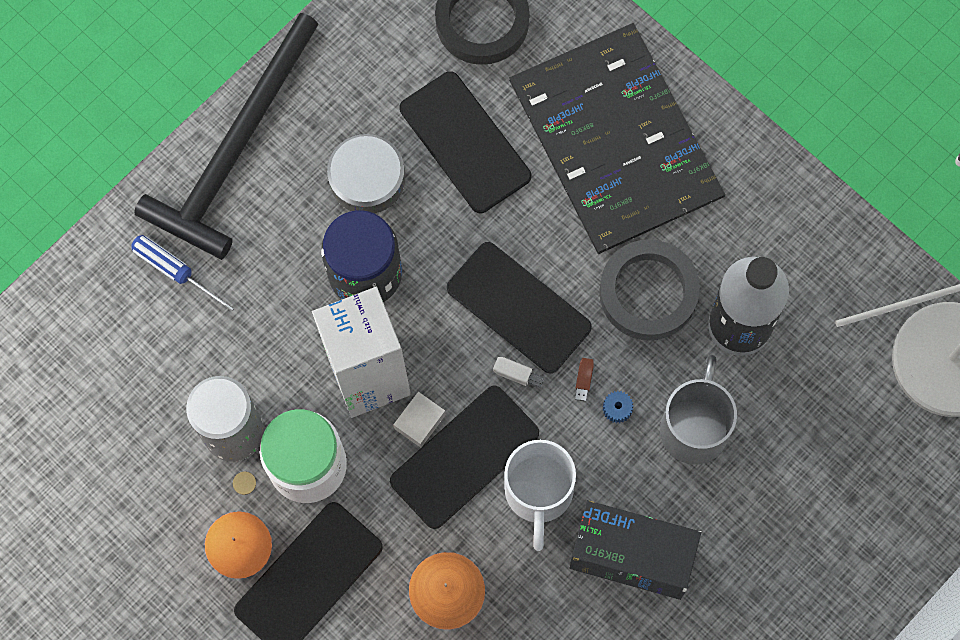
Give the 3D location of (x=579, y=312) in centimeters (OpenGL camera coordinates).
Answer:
(10.9, 0.8, -215.2)

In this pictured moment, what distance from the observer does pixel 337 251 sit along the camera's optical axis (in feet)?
6.796

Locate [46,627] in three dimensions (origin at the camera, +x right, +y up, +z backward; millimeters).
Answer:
(-456, -323, -2074)

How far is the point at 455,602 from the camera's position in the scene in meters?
2.005

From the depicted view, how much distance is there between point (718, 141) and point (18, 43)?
1374 mm

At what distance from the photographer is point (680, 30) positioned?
3115 mm

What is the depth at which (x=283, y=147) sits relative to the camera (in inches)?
87.26

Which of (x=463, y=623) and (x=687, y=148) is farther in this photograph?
(x=687, y=148)

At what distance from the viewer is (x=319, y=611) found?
6.778 feet

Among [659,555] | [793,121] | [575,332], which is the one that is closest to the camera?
[659,555]

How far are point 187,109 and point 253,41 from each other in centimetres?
15.2

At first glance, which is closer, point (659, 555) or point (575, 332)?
point (659, 555)

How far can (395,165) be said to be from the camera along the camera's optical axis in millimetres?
2171

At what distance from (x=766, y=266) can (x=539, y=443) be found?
0.300 meters

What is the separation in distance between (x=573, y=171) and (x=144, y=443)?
557 mm

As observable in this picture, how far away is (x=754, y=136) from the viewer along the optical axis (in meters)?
2.212

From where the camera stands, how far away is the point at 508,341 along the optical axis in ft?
7.038
